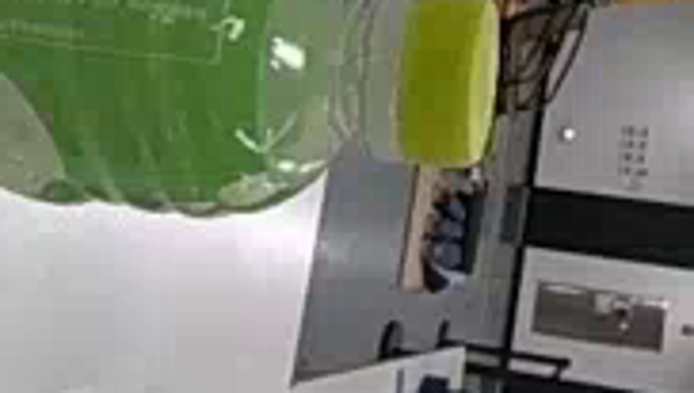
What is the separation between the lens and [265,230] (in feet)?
1.57

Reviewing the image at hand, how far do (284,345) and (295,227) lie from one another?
0.07m

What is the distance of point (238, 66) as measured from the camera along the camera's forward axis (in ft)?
0.43

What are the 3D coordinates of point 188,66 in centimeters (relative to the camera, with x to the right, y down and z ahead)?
(-2.4, -2.0, 13.0)

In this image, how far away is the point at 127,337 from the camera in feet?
1.14

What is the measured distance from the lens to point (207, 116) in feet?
0.44

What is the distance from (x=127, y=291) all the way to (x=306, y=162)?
21.3cm

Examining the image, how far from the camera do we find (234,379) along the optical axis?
1.517ft

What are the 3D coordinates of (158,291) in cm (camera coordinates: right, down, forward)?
(-7.9, 4.0, 36.7)

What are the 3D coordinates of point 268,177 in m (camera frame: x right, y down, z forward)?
(-0.013, -0.004, 0.144)

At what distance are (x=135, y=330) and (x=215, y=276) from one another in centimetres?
7.5

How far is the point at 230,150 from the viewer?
5.39 inches

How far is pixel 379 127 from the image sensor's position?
145 millimetres

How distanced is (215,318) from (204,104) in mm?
309

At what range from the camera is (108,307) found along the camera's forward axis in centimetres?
33.2

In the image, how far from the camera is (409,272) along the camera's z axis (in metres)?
4.98
